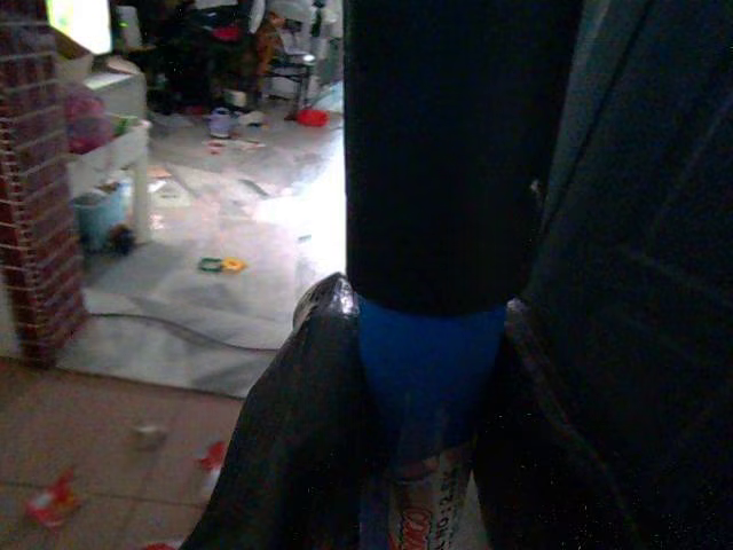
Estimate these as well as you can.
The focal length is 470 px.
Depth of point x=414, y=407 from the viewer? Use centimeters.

Somewhere near 6.6 cm.

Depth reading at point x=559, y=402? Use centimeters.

Point x=559, y=402 sits about 6.2 cm away.

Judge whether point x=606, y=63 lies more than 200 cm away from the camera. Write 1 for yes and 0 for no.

0

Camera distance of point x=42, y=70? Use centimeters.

Estimated at 89.1 cm.

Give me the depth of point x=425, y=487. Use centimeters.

Roughly 7.5 cm from the viewpoint.

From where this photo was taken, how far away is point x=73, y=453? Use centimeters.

Maybe 92.9 cm.

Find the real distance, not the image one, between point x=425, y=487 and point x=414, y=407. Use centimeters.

Looks like 1.8 cm.

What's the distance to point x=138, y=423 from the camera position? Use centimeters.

Somewhere near 101.1 cm.

